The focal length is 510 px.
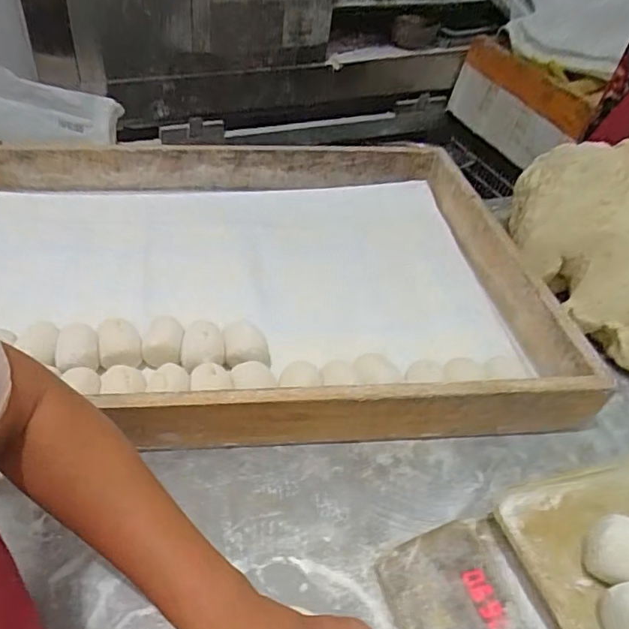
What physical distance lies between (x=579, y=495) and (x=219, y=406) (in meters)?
0.32

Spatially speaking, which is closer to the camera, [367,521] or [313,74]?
[367,521]

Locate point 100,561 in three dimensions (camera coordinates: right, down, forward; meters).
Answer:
(-0.191, 0.221, 0.408)

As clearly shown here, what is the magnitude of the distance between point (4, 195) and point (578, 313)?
0.87 m

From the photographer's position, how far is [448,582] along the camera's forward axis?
410 mm

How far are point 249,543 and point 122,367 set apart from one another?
0.765ft

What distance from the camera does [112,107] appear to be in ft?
4.47

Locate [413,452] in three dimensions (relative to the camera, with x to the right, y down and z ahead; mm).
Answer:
(107, 155, 565)

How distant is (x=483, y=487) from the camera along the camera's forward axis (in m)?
0.54

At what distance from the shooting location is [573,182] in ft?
2.63

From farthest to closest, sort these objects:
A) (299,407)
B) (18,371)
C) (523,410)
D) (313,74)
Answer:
(313,74), (523,410), (299,407), (18,371)

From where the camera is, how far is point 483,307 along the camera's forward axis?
2.486 ft

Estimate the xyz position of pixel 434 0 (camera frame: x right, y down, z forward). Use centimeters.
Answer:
(33.3, -90.4, 179.1)

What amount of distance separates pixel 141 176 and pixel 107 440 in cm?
65.0

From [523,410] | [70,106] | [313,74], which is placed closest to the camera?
[523,410]

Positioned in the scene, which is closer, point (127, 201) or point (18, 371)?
point (18, 371)

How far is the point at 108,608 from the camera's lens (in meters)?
0.38

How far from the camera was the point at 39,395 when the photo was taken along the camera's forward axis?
320 millimetres

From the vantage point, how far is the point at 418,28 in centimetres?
180.9

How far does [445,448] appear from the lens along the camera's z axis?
57.8 cm

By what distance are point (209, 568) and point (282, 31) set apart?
155.3 centimetres

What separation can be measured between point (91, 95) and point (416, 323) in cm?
106.1

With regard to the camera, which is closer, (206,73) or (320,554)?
(320,554)
